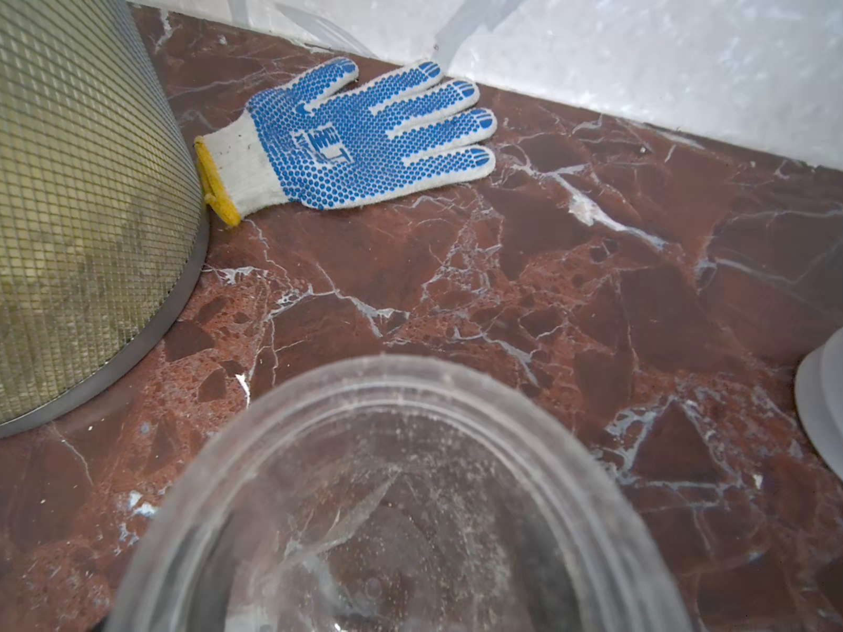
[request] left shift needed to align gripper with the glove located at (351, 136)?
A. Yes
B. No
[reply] A
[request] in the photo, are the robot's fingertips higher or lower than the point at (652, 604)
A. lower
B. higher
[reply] B
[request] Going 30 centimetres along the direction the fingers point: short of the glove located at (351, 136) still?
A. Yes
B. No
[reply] B
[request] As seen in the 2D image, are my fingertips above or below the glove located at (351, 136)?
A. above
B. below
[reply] B
